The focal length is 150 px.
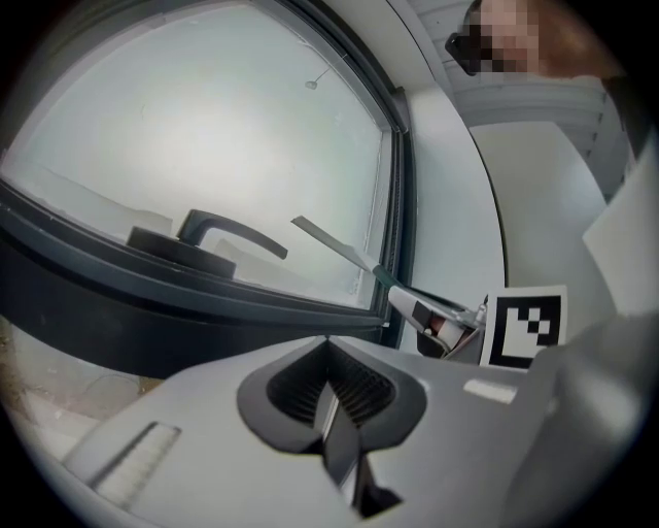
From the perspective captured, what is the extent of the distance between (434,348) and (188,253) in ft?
0.875

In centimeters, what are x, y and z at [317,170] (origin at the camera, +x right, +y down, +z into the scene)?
(-2.6, -19.5, 29.3)

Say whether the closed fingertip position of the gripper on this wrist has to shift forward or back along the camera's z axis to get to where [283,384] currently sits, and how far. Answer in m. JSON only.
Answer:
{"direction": "back", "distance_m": 0.047}

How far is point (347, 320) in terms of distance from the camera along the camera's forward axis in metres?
0.243

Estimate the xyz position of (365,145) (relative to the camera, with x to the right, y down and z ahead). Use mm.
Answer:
(117, -397, 439)

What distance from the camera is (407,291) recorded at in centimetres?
16.9

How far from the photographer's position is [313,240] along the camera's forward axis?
0.291 metres

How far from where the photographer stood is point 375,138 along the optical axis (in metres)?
0.498

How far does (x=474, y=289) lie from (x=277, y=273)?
0.442 m

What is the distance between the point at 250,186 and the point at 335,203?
188 millimetres

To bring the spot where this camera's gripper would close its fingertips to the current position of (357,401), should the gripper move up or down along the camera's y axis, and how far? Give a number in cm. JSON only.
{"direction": "down", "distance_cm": 2.8}

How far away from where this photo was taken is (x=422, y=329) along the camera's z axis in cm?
13.6

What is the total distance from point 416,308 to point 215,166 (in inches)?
11.77

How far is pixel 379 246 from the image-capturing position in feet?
1.354

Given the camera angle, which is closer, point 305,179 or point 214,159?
point 214,159

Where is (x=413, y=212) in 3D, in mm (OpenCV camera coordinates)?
(253, -157, 427)

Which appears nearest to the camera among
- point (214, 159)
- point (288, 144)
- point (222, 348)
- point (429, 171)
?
point (222, 348)

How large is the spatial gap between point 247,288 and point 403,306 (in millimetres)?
171

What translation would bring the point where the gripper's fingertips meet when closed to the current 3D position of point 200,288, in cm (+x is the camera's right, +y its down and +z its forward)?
(-12.6, -3.2, 0.6)

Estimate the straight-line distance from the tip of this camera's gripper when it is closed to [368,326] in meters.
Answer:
0.214

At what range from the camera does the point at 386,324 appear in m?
0.355

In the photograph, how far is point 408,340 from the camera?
360 millimetres

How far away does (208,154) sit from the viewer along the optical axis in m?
0.147

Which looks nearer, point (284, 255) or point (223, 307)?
point (223, 307)

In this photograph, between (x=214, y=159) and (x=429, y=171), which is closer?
(x=214, y=159)

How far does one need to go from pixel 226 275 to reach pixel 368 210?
0.412 meters

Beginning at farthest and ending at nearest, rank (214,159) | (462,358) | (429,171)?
(429,171) → (214,159) → (462,358)
